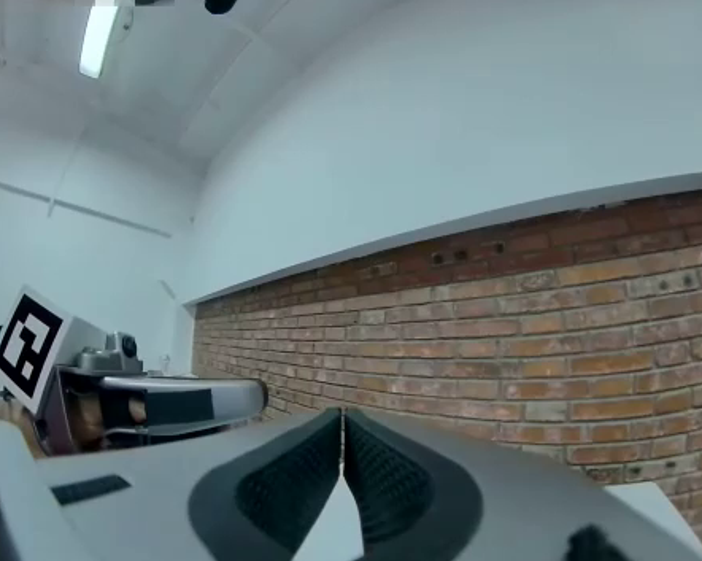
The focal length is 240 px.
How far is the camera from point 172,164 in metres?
2.236

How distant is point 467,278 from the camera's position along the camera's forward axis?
27.99 inches

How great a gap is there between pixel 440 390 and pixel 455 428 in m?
0.124

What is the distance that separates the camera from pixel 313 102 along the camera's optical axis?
1.297 metres

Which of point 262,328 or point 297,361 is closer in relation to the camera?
point 297,361

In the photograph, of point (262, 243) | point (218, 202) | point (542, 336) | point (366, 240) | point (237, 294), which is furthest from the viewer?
point (218, 202)

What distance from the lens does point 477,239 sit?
71.6 centimetres

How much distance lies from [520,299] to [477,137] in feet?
1.631

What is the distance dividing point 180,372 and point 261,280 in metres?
1.550

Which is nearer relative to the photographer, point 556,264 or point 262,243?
point 556,264

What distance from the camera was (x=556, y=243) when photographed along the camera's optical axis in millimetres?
567

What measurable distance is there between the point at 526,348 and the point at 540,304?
0.128m

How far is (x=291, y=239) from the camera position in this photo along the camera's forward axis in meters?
1.073

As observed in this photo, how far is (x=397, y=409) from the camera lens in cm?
74.0

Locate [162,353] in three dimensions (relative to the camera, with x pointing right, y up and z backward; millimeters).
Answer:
(-1762, -675, -1825)

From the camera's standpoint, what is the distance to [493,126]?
60.6 centimetres

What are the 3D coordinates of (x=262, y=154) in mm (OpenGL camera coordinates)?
(-616, 897, -1537)

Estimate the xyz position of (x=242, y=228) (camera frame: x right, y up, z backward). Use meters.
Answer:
(-0.699, 0.344, -1.448)

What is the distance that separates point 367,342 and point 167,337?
2109mm

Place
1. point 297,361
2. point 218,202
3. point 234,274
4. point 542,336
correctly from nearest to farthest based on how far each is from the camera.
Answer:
point 542,336 < point 297,361 < point 234,274 < point 218,202

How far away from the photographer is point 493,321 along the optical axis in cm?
63.5

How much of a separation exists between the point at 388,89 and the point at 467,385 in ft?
3.946

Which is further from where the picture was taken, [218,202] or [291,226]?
[218,202]
